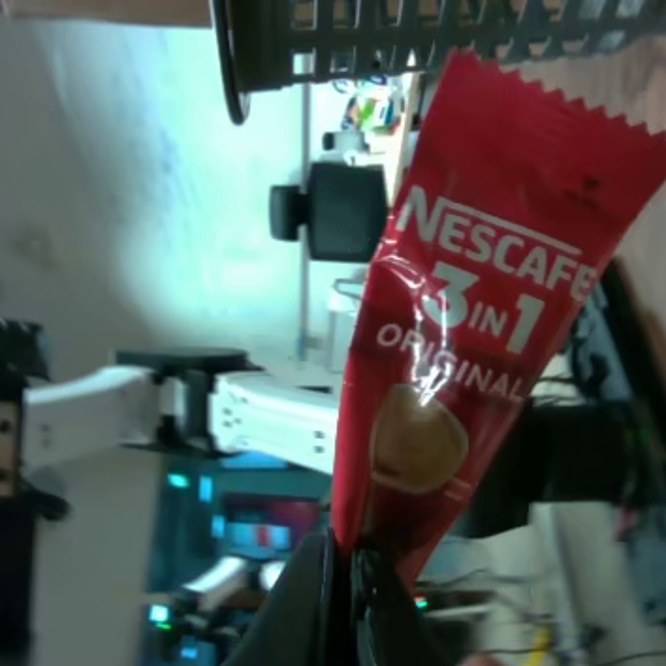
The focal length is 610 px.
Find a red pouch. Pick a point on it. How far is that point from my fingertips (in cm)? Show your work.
Where the fingertips would meet: at (341, 560), depth ≈ 9.5 cm
Red pouch: at (539, 172), depth ≈ 7.6 cm
Forward = object depth - fingertip depth = 7.6 - 9.5 = -1.9 cm
Right of the fingertips ≈ 2.5 cm
Down from the fingertips ≈ -5.5 cm
Total distance = √(forward² + right² + down²) = √((-1.9)² + 2.5² + (-5.5)²) = 6.3 cm
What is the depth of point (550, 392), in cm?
48.9
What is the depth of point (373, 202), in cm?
274.8
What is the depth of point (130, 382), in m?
0.50
